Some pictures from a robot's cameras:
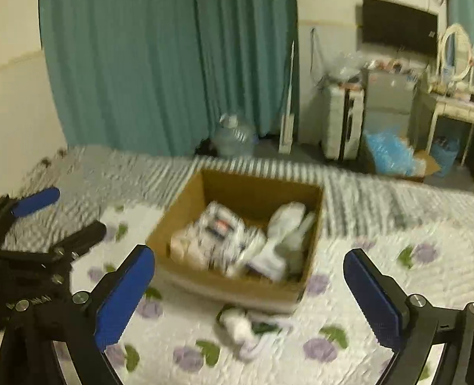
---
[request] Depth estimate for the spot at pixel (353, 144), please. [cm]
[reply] 166 cm
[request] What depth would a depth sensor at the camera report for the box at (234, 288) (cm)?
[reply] 28 cm
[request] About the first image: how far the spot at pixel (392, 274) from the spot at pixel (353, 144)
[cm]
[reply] 159 cm
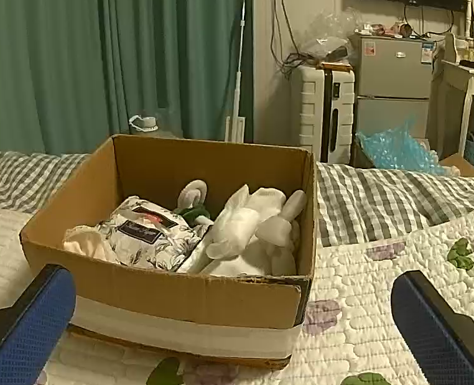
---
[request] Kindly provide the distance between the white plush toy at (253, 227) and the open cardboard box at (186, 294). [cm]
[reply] 10 cm
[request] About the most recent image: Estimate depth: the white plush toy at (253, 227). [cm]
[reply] 33 cm
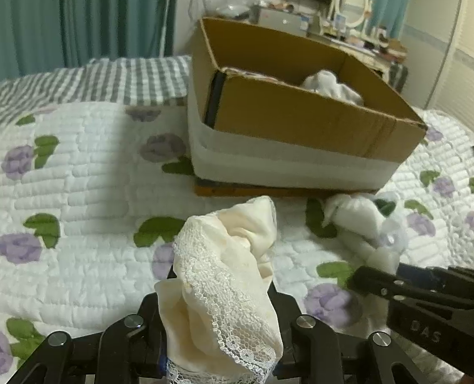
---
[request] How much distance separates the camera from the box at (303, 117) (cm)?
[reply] 16 cm
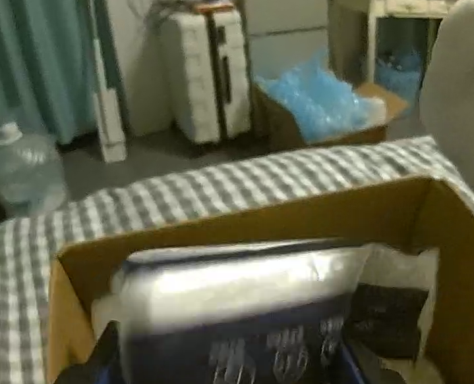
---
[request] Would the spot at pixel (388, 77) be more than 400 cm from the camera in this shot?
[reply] no
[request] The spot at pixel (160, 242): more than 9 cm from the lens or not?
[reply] yes
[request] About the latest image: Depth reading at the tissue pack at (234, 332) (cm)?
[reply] 9 cm
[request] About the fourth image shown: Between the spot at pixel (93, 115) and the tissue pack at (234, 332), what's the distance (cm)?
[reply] 205 cm
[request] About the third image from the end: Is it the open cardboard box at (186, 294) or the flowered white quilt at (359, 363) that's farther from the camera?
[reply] the flowered white quilt
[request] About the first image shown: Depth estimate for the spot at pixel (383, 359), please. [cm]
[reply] 21 cm
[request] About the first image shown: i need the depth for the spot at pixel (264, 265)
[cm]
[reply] 33 cm
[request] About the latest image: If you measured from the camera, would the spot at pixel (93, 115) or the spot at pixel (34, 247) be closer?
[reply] the spot at pixel (34, 247)
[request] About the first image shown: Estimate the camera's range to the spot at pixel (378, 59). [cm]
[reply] 152 cm
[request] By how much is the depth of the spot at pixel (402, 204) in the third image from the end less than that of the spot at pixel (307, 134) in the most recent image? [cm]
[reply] 93 cm
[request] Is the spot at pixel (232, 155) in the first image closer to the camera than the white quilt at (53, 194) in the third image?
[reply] no
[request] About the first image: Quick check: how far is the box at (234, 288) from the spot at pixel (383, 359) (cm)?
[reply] 23 cm
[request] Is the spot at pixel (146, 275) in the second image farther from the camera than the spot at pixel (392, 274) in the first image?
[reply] no
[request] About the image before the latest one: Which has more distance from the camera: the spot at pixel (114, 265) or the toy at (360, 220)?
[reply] the toy at (360, 220)
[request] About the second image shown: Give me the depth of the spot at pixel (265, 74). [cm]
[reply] 212 cm
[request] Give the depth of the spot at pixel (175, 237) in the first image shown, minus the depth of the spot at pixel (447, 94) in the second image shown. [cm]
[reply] -152 cm
